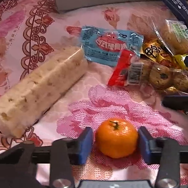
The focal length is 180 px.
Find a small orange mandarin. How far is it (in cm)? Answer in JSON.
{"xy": [116, 138], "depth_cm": 13.5}
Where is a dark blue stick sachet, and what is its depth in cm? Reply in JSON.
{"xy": [179, 4], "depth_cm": 25.9}
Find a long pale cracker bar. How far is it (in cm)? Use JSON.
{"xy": [41, 92], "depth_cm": 17.2}
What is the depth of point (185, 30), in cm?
24.4
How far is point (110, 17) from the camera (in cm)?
26.6
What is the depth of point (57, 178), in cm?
6.3
